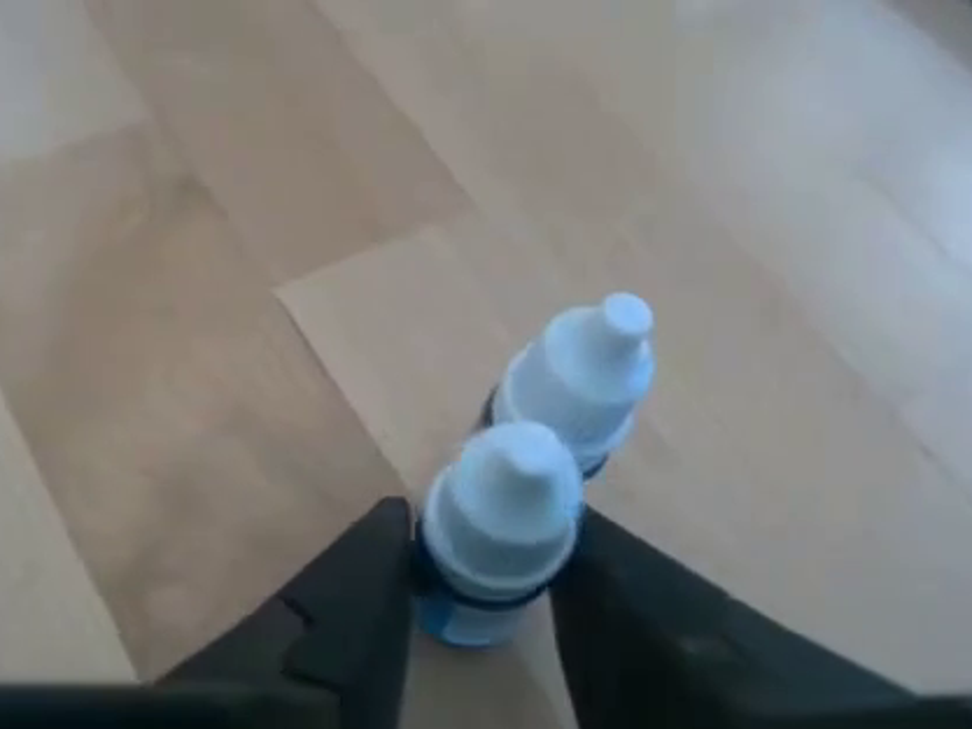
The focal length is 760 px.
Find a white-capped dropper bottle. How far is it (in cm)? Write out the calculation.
Location: (499, 522)
Endpoints: (431, 488), (551, 577)
Apparent size = sqrt((551 - 431)^2 + (577 - 488)^2) = 149 px
Real size: about 1.8 cm
Depth = focal length * real size / apparent size = 760 * 1.8 / 149 = 9.2 cm
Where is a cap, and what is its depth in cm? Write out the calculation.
Location: (579, 380)
Endpoints: (534, 340), (642, 400)
Apparent size = sqrt((642 - 534)^2 + (400 - 340)^2) = 124 px
Real size: about 1.5 cm
Depth = focal length * real size / apparent size = 760 * 1.5 / 124 = 9.2 cm
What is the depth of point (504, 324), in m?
0.144
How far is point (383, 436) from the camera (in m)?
0.128
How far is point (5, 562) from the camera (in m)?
0.108
